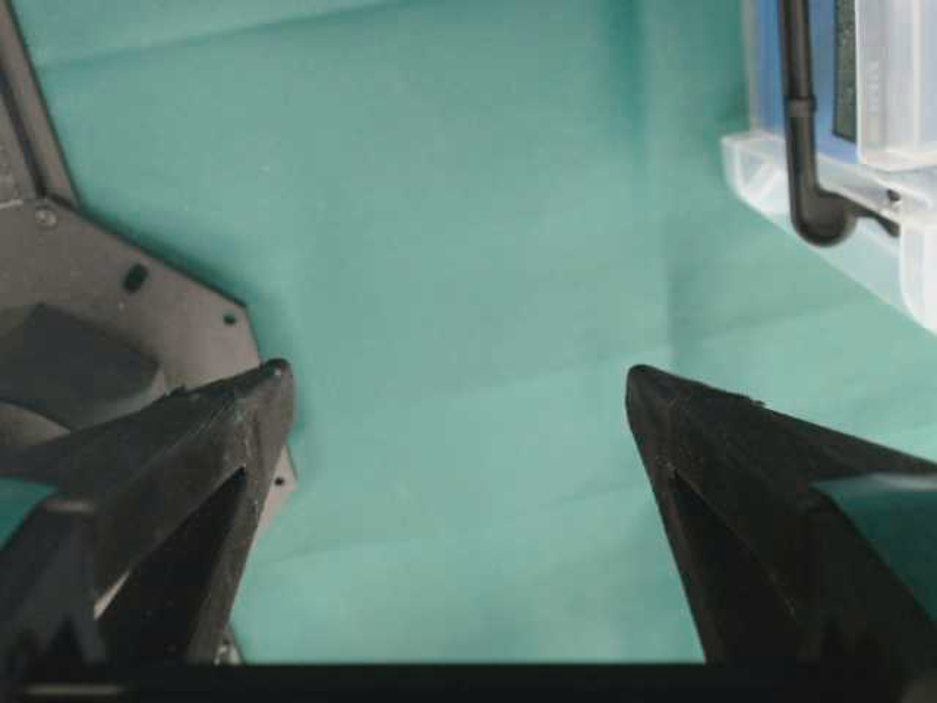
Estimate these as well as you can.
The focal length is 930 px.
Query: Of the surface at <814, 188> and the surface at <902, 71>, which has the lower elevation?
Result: The surface at <814, 188>.
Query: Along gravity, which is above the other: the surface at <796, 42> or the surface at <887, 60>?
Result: The surface at <887, 60>.
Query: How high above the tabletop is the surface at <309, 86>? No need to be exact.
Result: 0.00 m.
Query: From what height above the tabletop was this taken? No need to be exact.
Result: 0.39 m.
